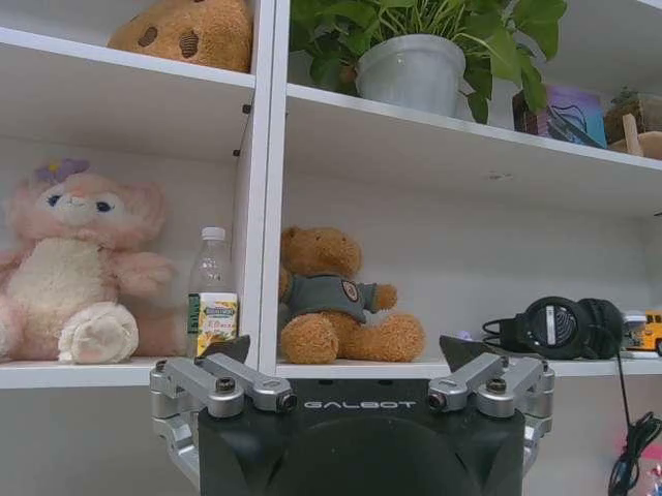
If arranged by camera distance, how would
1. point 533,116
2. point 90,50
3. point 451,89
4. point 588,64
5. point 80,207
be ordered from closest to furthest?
point 90,50 < point 80,207 < point 451,89 < point 533,116 < point 588,64

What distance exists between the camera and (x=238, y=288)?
49.4 cm

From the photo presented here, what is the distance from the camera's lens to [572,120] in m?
0.759

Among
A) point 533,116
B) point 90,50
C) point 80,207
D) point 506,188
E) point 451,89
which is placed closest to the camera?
point 90,50

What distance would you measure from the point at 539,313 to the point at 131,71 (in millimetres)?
666

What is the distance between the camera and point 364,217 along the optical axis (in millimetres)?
773

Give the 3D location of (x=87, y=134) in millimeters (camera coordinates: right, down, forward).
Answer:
(-358, -173, 604)

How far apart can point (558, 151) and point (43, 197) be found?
2.453 ft

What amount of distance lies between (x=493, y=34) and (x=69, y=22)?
67.5cm

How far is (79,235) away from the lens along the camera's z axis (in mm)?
508

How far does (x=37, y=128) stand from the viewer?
0.583 m

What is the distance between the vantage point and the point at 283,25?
0.527 metres

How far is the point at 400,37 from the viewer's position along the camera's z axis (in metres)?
0.597

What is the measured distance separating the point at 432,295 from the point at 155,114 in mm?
569

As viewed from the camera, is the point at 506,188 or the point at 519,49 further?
the point at 506,188

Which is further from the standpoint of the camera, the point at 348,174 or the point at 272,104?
the point at 348,174

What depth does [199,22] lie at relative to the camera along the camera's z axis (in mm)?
559

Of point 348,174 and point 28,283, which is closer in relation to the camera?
point 28,283

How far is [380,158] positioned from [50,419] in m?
0.627

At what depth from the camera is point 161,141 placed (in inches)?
24.54

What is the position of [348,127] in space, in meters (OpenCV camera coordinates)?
(0.030, -0.176, 0.582)

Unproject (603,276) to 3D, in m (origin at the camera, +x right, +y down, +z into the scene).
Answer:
(0.645, 0.061, 0.941)

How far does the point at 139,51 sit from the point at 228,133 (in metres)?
0.168
